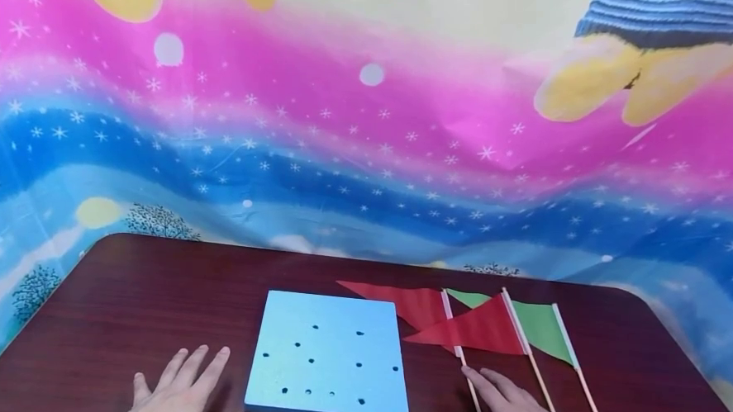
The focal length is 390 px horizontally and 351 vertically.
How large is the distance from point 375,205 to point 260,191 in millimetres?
189

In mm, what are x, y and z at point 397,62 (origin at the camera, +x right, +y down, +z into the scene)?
(31, -172, 452)

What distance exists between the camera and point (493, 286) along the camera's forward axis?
0.738 metres

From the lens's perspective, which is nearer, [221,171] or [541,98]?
[541,98]

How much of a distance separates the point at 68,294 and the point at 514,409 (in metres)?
0.651

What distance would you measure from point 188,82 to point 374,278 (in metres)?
0.453

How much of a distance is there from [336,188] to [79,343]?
1.481 feet

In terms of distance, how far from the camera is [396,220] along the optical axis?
656 mm

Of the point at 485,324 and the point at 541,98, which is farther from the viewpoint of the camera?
the point at 485,324

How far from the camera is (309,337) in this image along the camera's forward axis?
1.719ft

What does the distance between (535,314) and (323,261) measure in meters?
0.375

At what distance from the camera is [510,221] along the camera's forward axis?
642 mm

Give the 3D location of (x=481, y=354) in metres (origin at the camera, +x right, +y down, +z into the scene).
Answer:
(0.171, 0.249, 0.594)

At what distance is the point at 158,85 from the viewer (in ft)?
1.527

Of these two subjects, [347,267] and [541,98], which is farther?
[347,267]

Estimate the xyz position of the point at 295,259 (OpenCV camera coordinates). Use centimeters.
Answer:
(-13.3, 11.2, 71.3)

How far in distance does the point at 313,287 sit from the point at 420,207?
0.225 metres

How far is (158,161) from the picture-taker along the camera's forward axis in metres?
0.549

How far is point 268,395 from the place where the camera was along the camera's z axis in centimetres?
43.7

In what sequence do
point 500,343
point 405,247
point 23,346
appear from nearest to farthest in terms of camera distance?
point 23,346 → point 500,343 → point 405,247

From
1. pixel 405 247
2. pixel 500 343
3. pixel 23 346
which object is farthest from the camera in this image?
pixel 405 247

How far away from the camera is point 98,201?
0.611m

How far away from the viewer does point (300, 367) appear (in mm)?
480
